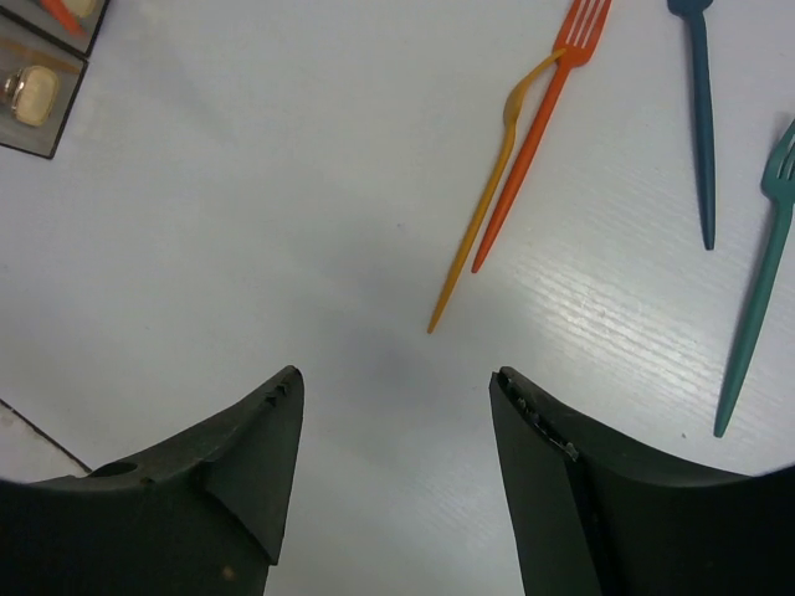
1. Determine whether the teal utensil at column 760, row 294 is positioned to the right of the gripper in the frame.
Yes
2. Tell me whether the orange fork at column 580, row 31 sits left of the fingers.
No
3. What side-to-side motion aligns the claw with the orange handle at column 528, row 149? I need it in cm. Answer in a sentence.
The horizontal offset in the image from the tool tip to the orange handle at column 528, row 149 is 7.5 centimetres right.
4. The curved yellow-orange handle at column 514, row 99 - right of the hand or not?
Yes
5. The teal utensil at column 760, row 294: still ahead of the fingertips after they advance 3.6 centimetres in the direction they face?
Yes
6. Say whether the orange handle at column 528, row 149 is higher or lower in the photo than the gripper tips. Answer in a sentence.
In the photo, the orange handle at column 528, row 149 appears higher than the gripper tips.
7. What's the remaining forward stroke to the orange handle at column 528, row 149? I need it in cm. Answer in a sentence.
The approach depth from the fingertips to the orange handle at column 528, row 149 is about 16.9 centimetres.
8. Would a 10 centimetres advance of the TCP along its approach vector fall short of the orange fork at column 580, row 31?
Yes
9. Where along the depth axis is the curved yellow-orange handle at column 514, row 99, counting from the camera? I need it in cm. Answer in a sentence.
Along the camera's viewing axis, the curved yellow-orange handle at column 514, row 99 is 28.4 centimetres out.
